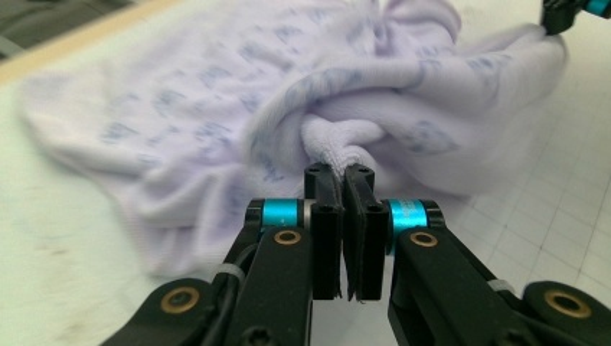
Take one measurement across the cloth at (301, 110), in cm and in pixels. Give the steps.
True size ≈ 35.0 cm
Edges: (79, 171), (560, 40)
Size in the image = √((560 − 79)² + (171 − 40)²) = 499 px
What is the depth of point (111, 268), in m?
0.198
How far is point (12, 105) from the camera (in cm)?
28.3
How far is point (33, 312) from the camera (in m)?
0.182
